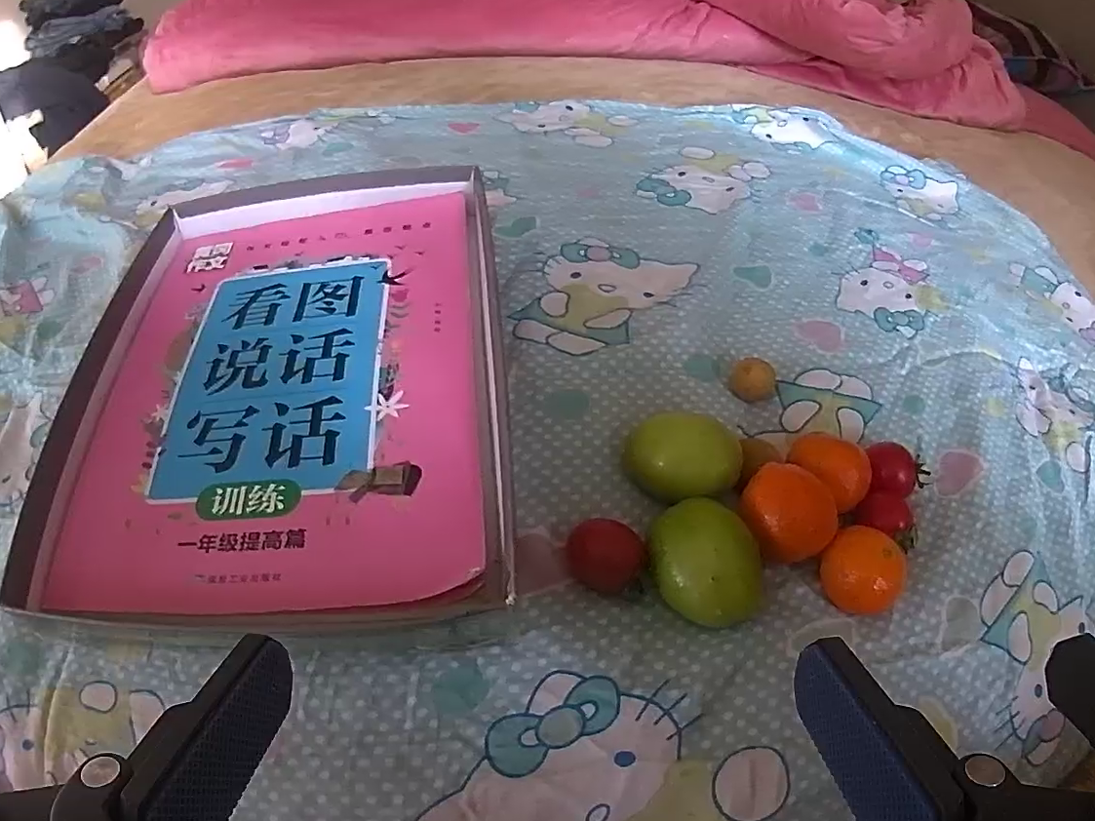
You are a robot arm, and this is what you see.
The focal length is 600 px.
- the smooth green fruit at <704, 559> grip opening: 4 cm
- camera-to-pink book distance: 26 cm
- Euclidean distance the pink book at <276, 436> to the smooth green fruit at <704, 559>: 20 cm
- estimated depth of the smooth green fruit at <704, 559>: 22 cm
